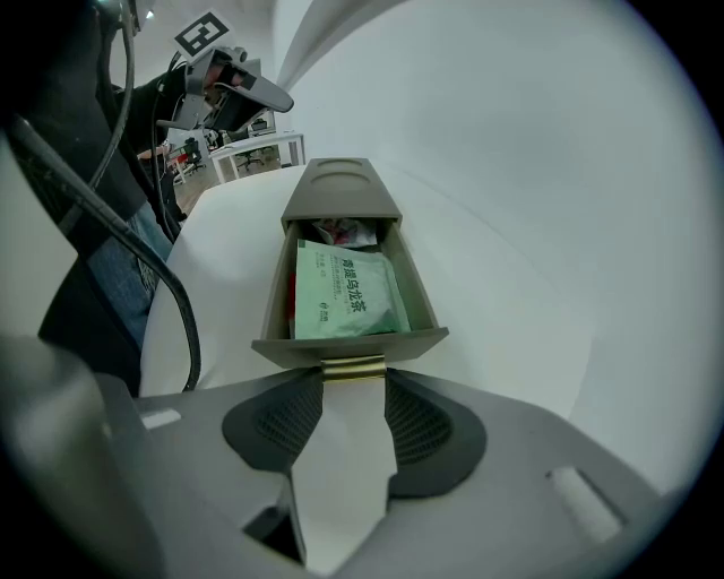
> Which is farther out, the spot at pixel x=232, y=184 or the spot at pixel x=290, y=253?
I'd go with the spot at pixel x=232, y=184.
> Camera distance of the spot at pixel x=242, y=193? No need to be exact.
Somewhere near 35 centimeters.
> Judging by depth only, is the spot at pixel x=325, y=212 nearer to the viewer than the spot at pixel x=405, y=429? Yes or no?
no
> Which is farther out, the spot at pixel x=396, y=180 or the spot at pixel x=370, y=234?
The more distant is the spot at pixel x=396, y=180.
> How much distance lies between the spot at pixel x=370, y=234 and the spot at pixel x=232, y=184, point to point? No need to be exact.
It's about 50 centimeters.
